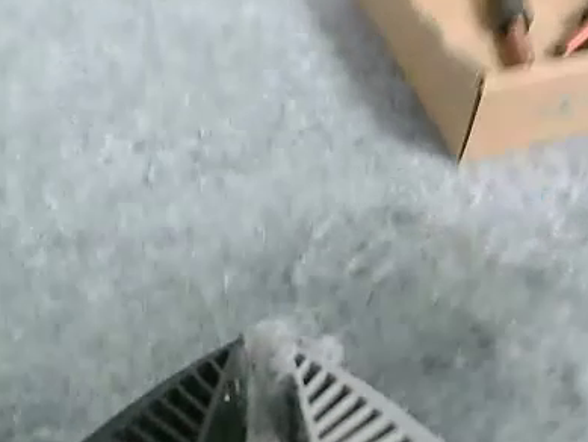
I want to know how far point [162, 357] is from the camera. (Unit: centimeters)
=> Depth: 26.2 centimeters.
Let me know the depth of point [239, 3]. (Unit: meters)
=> 0.399 meters.
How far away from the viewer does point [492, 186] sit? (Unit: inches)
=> I'd estimate 12.3 inches.
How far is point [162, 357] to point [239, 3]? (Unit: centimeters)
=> That's roughly 22.5 centimeters.
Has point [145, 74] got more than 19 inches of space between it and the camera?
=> no
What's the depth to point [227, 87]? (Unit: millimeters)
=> I'd say 356 millimeters.
